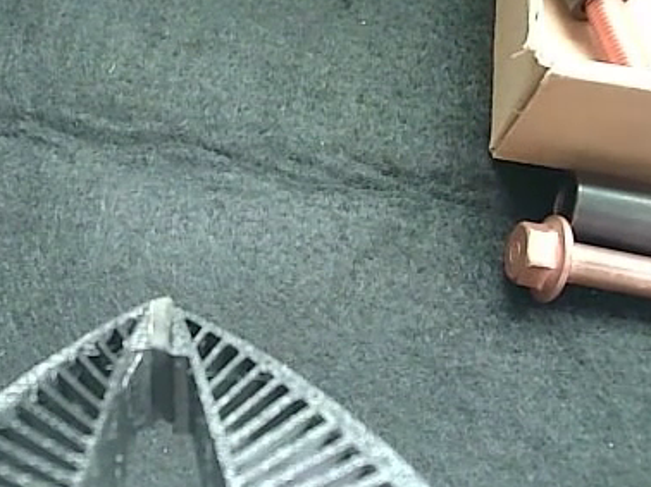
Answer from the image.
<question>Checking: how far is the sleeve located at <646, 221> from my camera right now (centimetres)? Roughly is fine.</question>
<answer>19 cm.</answer>
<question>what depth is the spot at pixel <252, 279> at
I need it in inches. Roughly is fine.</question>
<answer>7 in.</answer>
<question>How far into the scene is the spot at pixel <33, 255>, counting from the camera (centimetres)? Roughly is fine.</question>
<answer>17 cm.</answer>
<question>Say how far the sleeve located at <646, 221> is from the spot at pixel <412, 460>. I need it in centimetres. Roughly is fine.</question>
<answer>8 cm.</answer>
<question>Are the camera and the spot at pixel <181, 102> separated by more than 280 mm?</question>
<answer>No.</answer>
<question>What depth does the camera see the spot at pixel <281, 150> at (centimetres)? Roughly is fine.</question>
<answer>19 cm.</answer>
